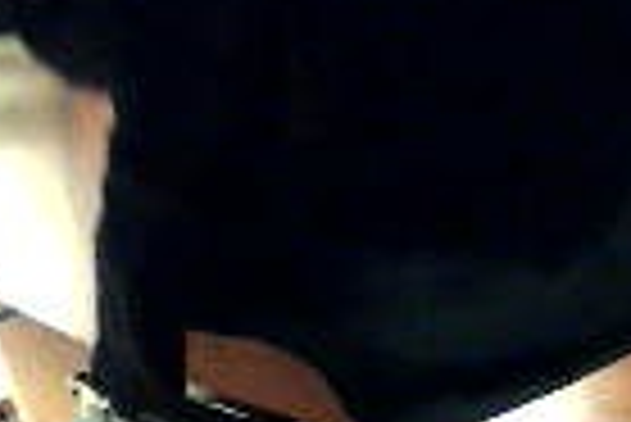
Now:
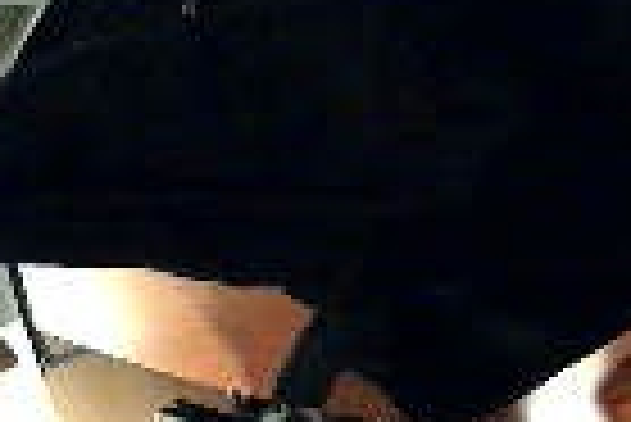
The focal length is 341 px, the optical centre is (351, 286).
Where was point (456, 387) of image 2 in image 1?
[378, 373]
